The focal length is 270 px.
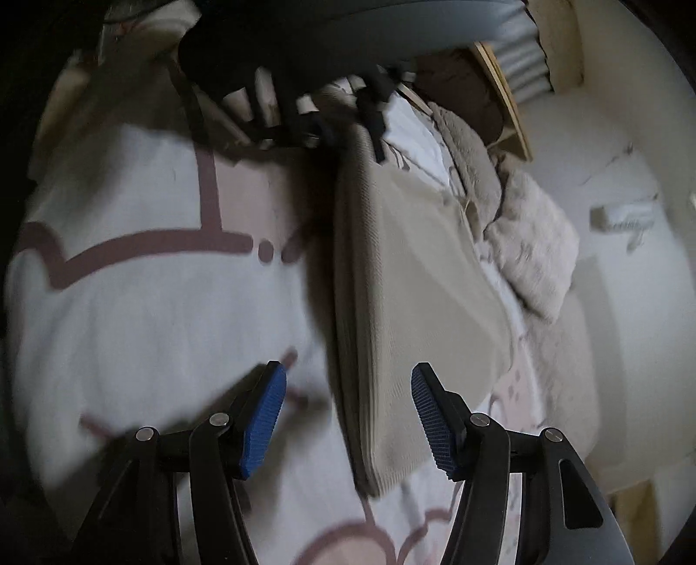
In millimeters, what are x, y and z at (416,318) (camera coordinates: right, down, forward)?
(49, 16, 200)

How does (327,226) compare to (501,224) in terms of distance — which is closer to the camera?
(327,226)

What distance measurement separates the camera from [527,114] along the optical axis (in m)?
0.973

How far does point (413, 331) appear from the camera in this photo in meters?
0.192

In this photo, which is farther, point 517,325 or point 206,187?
point 517,325

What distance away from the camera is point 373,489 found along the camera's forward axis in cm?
11.5

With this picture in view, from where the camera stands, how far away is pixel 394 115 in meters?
0.358

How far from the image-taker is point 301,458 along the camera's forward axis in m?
0.105

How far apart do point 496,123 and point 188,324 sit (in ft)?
3.674

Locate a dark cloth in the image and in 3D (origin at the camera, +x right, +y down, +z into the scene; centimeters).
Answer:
(460, 83), at (33.0, -64.8, 56.7)

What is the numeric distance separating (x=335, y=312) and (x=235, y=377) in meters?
0.068

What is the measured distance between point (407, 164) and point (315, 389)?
351 mm

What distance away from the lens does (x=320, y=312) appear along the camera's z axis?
0.472 feet

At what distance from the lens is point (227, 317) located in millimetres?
107

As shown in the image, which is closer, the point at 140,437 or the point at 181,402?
the point at 140,437

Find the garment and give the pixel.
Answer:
(409,278)

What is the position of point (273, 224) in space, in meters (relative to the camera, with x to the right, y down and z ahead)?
(-0.044, -0.041, 0.142)

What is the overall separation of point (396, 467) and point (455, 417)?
3.22 inches

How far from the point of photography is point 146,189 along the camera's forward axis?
0.093 meters
